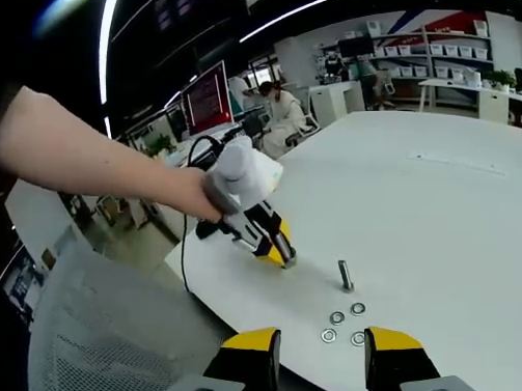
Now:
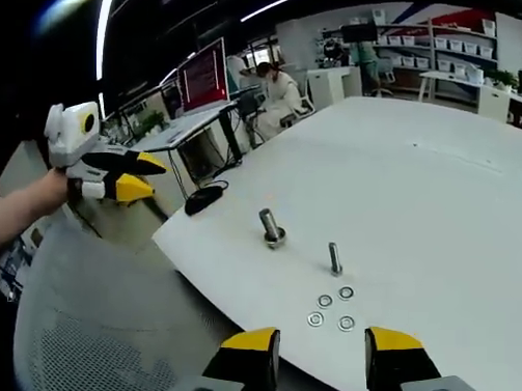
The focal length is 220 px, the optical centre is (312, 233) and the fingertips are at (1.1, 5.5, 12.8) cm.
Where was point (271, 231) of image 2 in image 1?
[282, 251]
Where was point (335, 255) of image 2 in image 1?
[346, 272]
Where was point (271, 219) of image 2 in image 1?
[282, 239]
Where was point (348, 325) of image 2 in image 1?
[360, 340]
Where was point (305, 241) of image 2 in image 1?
[316, 258]
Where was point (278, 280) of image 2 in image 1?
[291, 299]
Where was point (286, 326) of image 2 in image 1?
[300, 343]
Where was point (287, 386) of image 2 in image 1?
out of view
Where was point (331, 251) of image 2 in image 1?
[341, 268]
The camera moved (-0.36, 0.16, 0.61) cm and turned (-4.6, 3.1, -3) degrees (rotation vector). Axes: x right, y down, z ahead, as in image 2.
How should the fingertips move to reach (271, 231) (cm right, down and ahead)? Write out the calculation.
In image 1: (282, 251)
Lens distortion: small
Corrected for the turn = (282, 251) rotated by (4.6, -3.1, 3) degrees = (269, 231)
Parallax in x = 269 − 271 = -2 px, too small to triangulate
Depth ≈ 33.6 cm
Right of the camera = (x − centre x) × depth ÷ focal length = (271 − 312) × 33.6 ÷ 220 = -6.3 cm
Down from the camera = (y − centre y) × depth ÷ focal length = (231 − 233) × 33.6 ÷ 220 = -0.3 cm
From the fingertips = (right, down, depth) − fingertips = (-6.3, -0.3, 33.6) − (1.1, 5.5, 12.8) = (-7.4, -5.8, 20.8) cm
Between the fingers? no
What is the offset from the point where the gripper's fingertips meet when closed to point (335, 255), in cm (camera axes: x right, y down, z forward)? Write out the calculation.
In image 1: (346, 272)
Lens distortion: small
Corrected for the turn = (346, 272) rotated by (4.6, -3.1, 3) degrees = (332, 255)
Parallax in x = 332 − 335 = -3 px, too small to triangulate
Depth ≈ 27.2 cm
Right of the camera = (x − centre x) × depth ÷ focal length = (335 − 312) × 27.2 ÷ 220 = 2.8 cm
Down from the camera = (y − centre y) × depth ÷ focal length = (255 − 233) × 27.2 ÷ 220 = 2.7 cm
From the fingertips = (right, down, depth) − fingertips = (2.8, 2.7, 27.2) − (1.1, 5.5, 12.8) = (1.7, -2.8, 14.4) cm
Between the fingers? no
